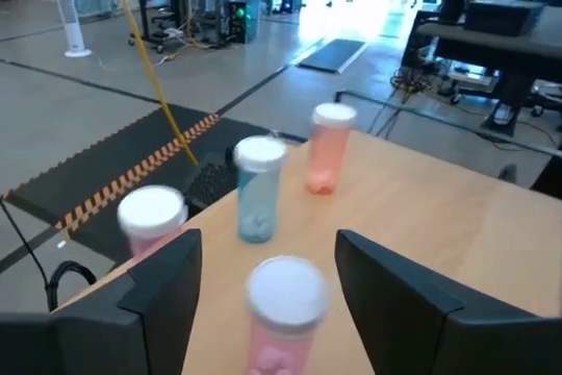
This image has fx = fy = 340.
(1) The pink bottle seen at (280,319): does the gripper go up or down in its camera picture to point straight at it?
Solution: down
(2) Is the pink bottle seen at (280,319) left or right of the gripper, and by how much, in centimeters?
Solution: right 0.3
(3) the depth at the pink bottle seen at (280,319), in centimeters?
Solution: 10.1
